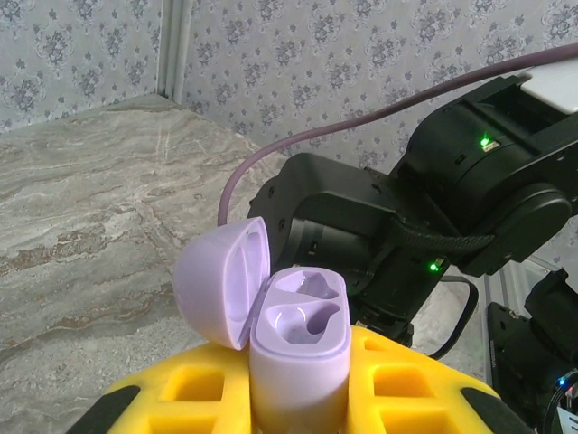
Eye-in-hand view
The distance from the camera to the spot at pixel column 89, row 198 comes out to 44.8 centimetres.
Of the spot at pixel column 428, row 23 and the spot at pixel column 102, row 270, the camera is farther from the spot at pixel column 428, row 23.
Comparing how far the spot at pixel column 303, row 98 and the spot at pixel column 424, row 416 are from the camera, the nearer is the spot at pixel column 424, row 416.
Between the spot at pixel column 162, row 186 and the spot at pixel column 215, row 349, the one more in the foreground is the spot at pixel column 215, row 349.
